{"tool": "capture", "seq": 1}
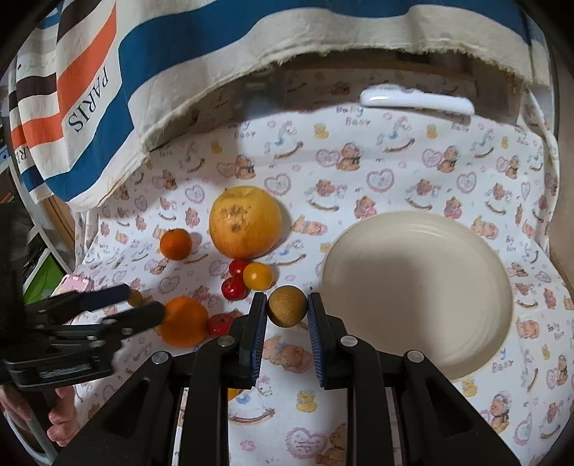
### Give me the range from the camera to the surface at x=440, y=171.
219 mm

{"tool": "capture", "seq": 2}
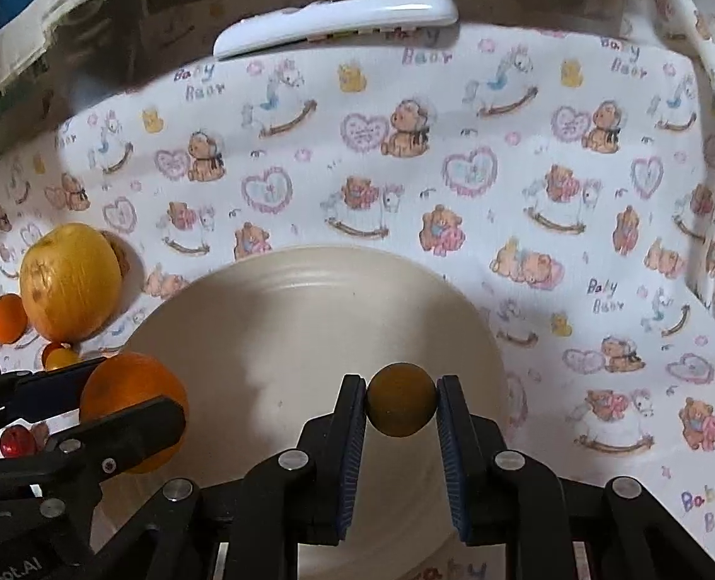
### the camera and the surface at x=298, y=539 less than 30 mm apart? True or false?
False

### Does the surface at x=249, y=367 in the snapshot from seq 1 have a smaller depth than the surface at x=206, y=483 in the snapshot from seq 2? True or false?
True

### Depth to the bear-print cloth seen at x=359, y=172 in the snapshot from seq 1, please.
250 mm

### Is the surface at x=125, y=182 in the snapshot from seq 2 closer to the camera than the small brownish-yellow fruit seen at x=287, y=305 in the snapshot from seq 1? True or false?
False

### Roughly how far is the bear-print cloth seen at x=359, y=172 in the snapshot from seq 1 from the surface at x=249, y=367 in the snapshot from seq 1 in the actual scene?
245 mm

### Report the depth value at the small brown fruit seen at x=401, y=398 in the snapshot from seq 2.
112 mm

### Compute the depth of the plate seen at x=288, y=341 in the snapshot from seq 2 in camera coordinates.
205 mm

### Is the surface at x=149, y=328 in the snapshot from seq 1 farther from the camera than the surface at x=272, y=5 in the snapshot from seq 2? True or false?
False

